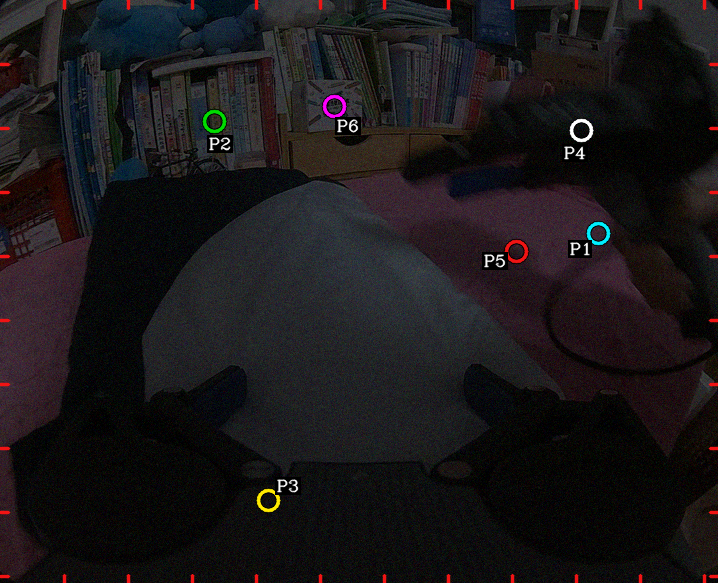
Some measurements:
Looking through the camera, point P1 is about 374 millimetres away.
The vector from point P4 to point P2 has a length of 534 millimetres.
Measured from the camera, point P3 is 50 millimetres away.
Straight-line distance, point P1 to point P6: 465 millimetres.
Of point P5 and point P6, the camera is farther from point P6.
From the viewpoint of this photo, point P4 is 112 millimetres away.
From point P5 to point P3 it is 329 millimetres.
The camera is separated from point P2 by 470 millimetres.
